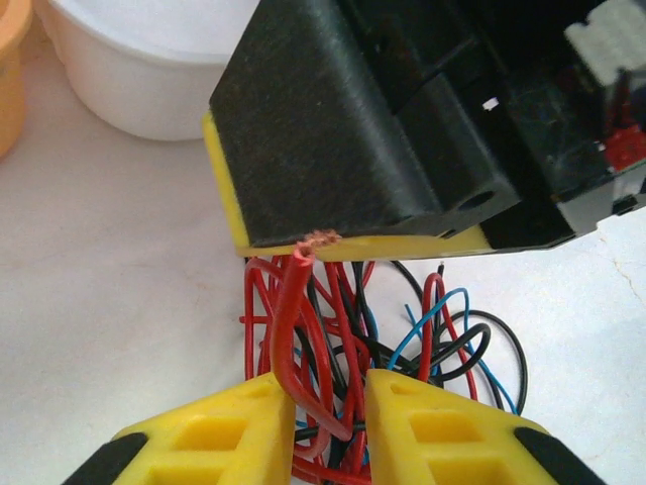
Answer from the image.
How far away does the orange bin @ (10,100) sit from the point where this was shot? Tell me briefly.
Maybe 144 mm.
Check whether the orange bin lies right of the TCP. Write 1 for yes and 0 for no.
0
How far is the orange bin from the tool's pointing line, up or down, in the wrist camera image? Tell me briefly.
That's 56 mm up, gripper frame.
